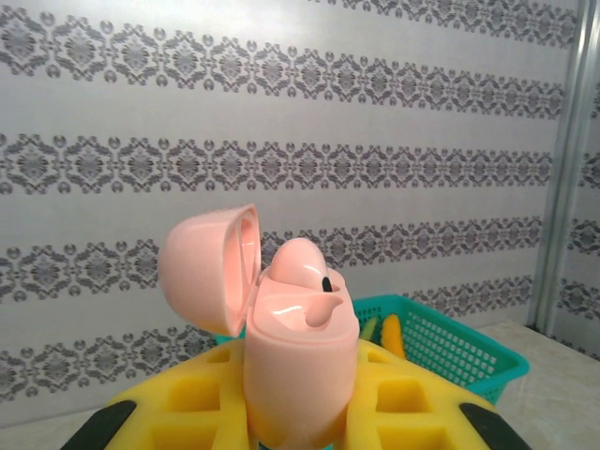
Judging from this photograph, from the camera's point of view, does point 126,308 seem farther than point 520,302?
No

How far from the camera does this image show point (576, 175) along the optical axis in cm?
75.0

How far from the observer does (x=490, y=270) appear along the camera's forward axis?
76.8 cm

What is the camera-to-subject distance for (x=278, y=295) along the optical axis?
0.075 meters

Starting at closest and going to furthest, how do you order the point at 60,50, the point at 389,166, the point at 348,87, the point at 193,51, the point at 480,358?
the point at 60,50, the point at 193,51, the point at 480,358, the point at 348,87, the point at 389,166

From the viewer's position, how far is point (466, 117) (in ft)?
2.185

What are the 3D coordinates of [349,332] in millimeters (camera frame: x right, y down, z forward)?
(9, 18, 62)

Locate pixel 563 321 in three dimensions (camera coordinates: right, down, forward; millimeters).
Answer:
(588, 202, 794)

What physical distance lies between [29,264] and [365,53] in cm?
55.4

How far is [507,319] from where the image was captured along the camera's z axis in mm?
818

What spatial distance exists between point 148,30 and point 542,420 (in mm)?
739

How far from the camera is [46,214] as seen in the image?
451 mm

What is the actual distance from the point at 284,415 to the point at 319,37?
571 millimetres

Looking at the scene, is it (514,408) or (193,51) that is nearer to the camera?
(193,51)

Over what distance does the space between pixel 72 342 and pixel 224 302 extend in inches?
20.95

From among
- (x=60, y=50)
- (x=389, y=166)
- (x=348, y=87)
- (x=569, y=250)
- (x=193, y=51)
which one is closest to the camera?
(x=60, y=50)

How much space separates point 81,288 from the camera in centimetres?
48.1

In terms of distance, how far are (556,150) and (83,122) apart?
0.869m

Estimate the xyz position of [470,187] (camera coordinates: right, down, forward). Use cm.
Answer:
(33.7, -7.8, 70.2)

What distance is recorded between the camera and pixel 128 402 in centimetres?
6.2

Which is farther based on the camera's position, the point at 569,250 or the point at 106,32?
the point at 569,250

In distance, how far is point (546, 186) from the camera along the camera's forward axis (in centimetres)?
77.9

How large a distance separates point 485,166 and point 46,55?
718 mm
